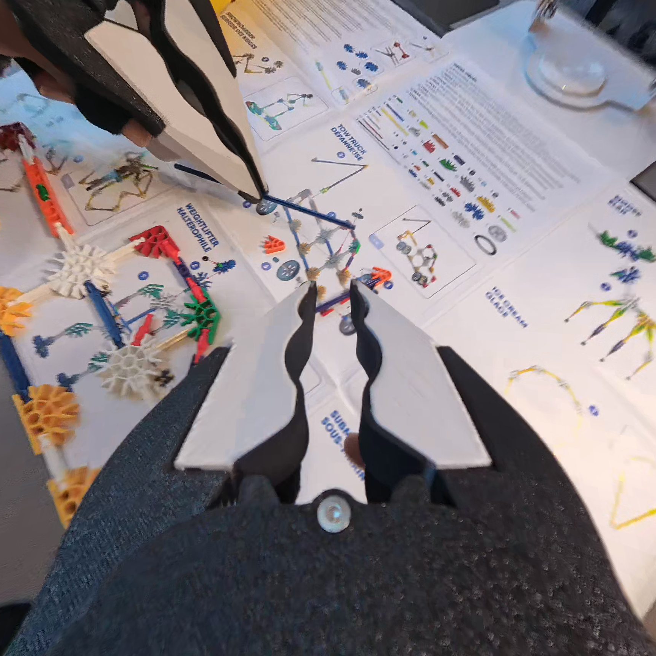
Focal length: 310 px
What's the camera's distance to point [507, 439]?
6.8 cm

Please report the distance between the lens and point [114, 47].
13.6 cm

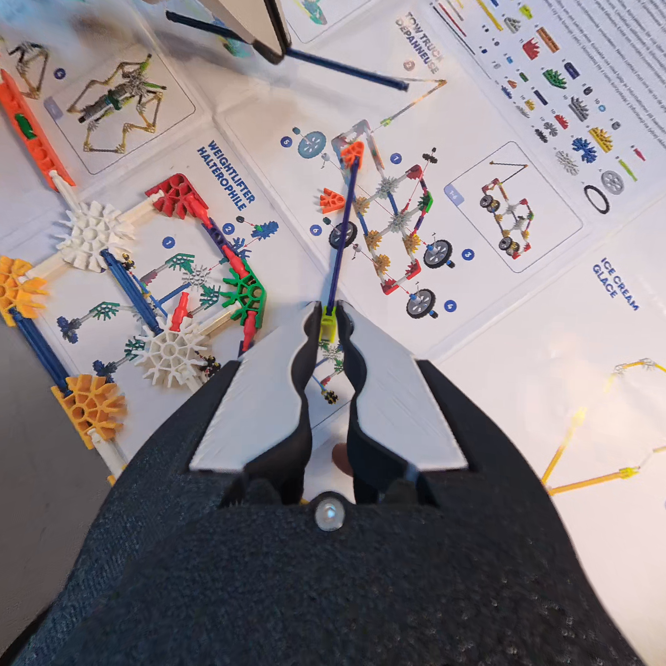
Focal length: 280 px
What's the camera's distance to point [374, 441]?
6.9 cm

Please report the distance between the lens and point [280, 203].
15.9 cm

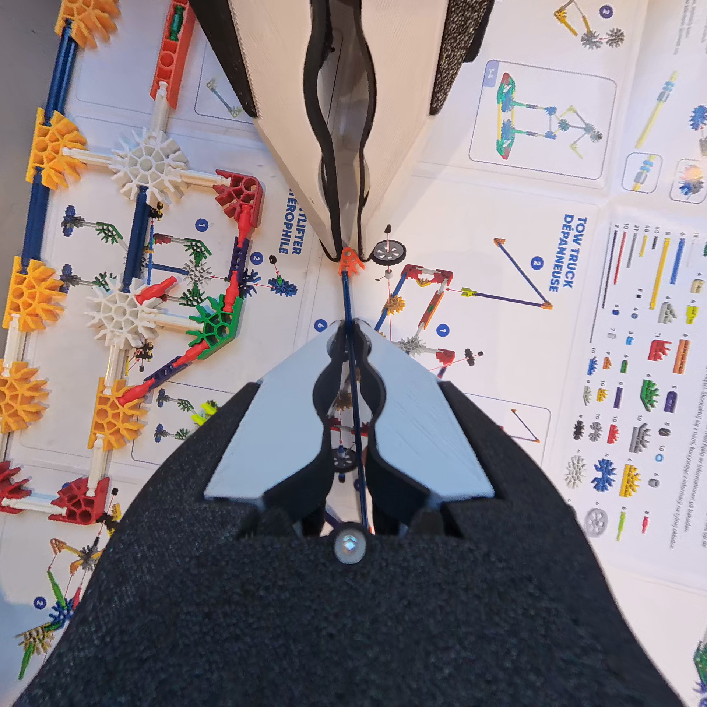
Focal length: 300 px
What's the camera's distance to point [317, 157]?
11.3 cm

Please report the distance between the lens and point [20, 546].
15.9 cm

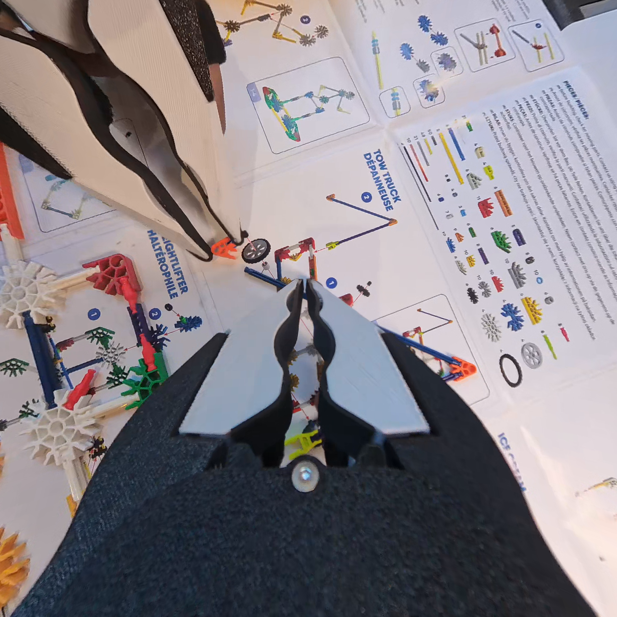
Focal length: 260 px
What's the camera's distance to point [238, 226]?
14.4 cm

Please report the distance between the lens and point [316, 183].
16.4 cm

